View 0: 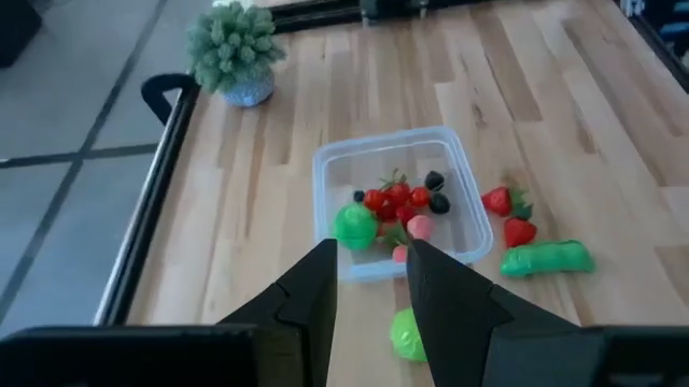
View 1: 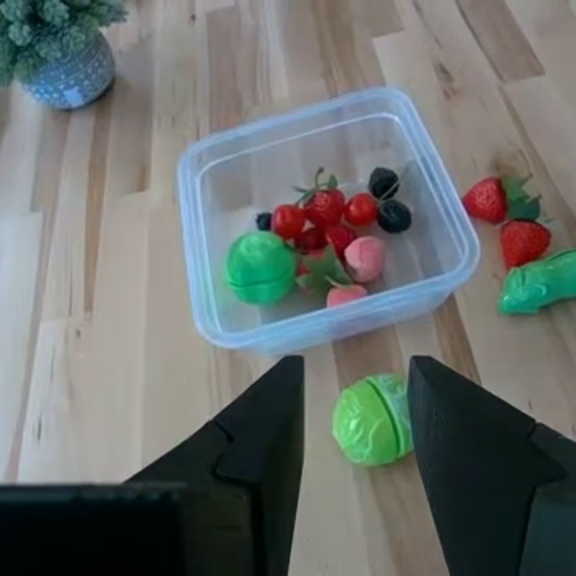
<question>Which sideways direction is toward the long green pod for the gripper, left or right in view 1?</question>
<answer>right</answer>
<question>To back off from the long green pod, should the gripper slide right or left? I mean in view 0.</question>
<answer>left</answer>
